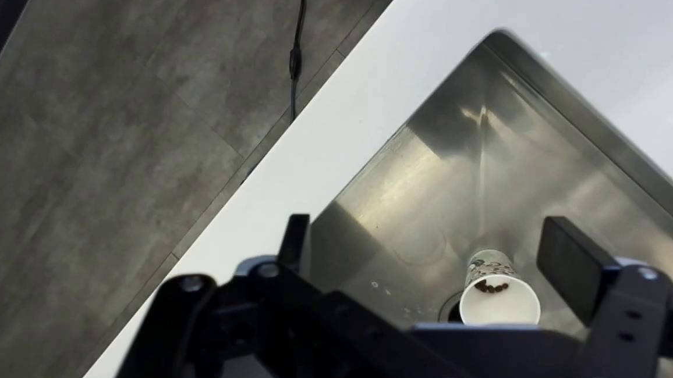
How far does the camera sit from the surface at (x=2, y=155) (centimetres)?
184.1 centimetres
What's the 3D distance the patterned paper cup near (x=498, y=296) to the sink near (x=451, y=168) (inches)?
7.1 inches
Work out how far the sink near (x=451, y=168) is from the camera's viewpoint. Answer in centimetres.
58.9 centimetres
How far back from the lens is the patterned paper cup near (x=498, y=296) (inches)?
19.7 inches
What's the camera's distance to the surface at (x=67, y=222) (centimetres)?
184.5 centimetres
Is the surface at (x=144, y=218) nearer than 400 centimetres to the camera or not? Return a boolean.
true
